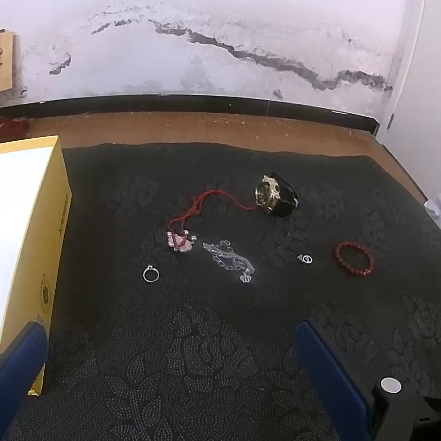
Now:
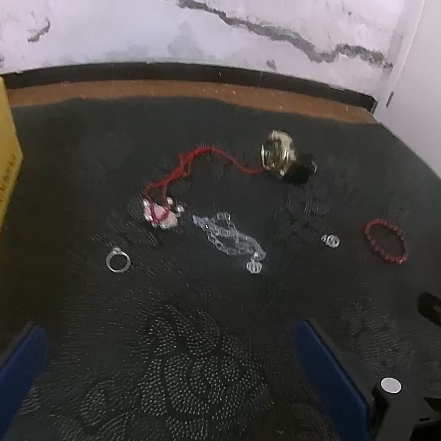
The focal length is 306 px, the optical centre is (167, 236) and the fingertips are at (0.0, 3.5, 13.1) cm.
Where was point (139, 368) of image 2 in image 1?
[166, 344]
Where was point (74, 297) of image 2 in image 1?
[121, 299]
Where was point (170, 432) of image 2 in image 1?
[187, 387]
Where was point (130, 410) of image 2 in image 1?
[160, 372]
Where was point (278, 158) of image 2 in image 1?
[267, 198]
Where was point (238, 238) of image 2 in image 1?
[235, 258]
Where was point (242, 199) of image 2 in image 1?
[239, 229]
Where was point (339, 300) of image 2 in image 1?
[309, 302]
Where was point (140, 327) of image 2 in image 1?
[167, 318]
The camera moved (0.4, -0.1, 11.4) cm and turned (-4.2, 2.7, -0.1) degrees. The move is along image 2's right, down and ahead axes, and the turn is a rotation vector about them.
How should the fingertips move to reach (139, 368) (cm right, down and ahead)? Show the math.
Same point in image 1: (166, 344)
Lens distortion: large, but it has little effect on this depth
With the camera's turn undone = (166, 344) rotated by (4.2, -2.7, 0.1) degrees = (152, 319)
Parallax in y = 319 - 368 = -49 px
Pixels from centre = 319 - 236 = 83 px
Depth = (focal length * move down - pixels from centre * move ahead) / parallax = (306 * (-0.1) - 83 * 11.4) / (-49) = (-30.6 - 946.2) / (-49) = -976.8 / (-49) = 19.9 cm
Right of the camera: about -2.0 cm
Down from the camera: about 9.2 cm
Offset = (right, down, depth) - fingertips = (-2.0, 9.2, 19.9) - (0.0, 3.5, 13.1) = (-2.0, 5.7, 6.8) cm
Would the fingertips close on that exact spot? no
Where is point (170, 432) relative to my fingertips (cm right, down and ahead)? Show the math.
Same point in image 1: (187, 387)
Lens distortion: too large to triangulate
Depth: about 17.1 cm
Right of the camera: about 0.2 cm
Down from the camera: about 12.9 cm
Offset = (right, down, depth) - fingertips = (0.2, 12.9, 17.1) - (0.0, 3.5, 13.1) = (0.2, 9.4, 4.0) cm
Would the fingertips close on that exact spot? no
